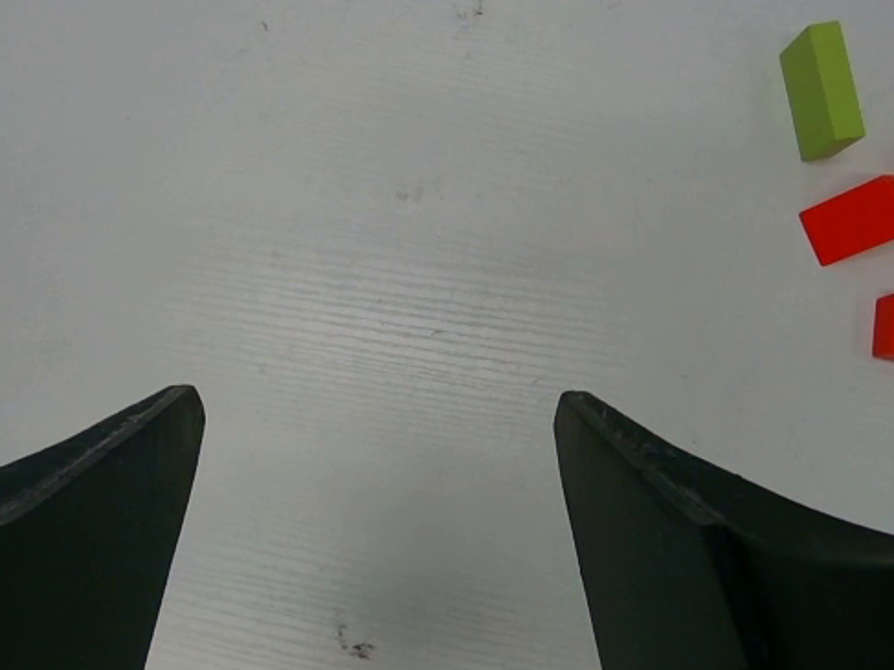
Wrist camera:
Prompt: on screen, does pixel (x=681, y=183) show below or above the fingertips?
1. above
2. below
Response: 1

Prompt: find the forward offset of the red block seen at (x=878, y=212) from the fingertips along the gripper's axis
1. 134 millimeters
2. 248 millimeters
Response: 1

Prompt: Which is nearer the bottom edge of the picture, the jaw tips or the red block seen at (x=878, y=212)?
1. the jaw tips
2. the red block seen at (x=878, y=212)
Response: 1

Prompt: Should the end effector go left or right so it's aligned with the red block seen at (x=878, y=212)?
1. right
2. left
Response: 1

